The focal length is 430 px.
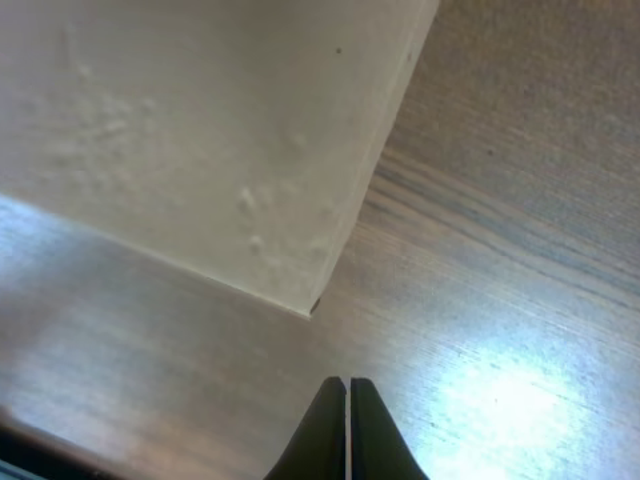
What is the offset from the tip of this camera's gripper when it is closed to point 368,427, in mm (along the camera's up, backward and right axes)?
(4, 25, 2)

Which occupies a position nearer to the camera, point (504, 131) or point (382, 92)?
point (382, 92)

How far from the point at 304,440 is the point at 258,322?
9.68 inches

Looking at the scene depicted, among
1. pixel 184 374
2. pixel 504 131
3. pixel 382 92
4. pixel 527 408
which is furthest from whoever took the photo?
pixel 184 374

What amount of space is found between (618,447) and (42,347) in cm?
43.3

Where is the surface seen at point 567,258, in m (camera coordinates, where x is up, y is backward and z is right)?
(-0.011, -0.248, 0.148)

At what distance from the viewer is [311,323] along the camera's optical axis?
298mm

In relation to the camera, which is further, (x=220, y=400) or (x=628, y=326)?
(x=220, y=400)

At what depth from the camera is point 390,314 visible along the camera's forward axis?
28.4 cm

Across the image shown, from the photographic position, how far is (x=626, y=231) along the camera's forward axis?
0.775ft

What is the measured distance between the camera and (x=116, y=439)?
372 millimetres

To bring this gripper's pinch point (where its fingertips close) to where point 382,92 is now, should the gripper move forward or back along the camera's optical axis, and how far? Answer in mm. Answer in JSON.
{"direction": "forward", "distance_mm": 54}

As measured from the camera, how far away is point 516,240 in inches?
9.90

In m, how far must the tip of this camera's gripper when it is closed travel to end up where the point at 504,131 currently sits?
0.195

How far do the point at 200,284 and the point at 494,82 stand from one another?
8.92 inches

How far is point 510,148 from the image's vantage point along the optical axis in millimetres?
237

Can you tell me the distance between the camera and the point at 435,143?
24.5cm

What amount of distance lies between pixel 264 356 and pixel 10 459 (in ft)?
0.905

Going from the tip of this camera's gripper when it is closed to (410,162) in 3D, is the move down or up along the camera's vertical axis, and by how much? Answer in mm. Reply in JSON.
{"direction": "up", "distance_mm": 80}

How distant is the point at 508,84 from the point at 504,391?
0.196 meters

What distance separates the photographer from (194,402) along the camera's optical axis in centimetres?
34.2

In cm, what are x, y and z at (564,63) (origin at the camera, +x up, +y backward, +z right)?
(9.3, -21.8, 12.9)

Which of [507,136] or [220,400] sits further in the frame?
[220,400]

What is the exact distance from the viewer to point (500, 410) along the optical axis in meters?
0.288

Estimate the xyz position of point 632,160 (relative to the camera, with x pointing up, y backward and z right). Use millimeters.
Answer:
(44, -225, 172)

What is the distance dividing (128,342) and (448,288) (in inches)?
9.46

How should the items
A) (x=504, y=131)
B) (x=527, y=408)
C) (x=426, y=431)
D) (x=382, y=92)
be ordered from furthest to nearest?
(x=426, y=431), (x=527, y=408), (x=504, y=131), (x=382, y=92)
